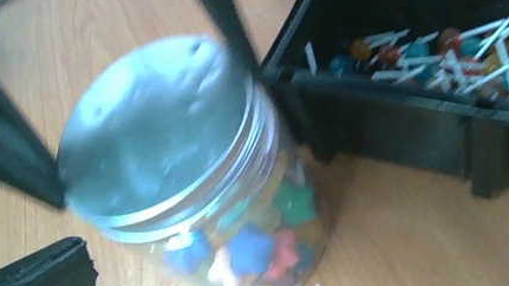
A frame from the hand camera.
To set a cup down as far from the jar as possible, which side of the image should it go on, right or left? right
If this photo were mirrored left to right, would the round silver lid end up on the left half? no
